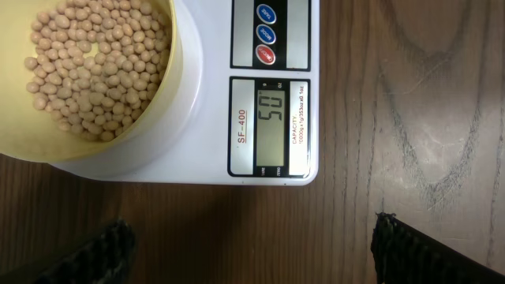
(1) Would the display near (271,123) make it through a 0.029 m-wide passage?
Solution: Yes
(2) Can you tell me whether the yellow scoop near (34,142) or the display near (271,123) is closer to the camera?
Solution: yellow scoop
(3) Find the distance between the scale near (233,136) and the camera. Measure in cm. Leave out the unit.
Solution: 17.4
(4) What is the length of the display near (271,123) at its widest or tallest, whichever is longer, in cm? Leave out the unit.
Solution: 5.1
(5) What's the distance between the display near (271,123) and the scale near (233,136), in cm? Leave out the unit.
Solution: 2.7
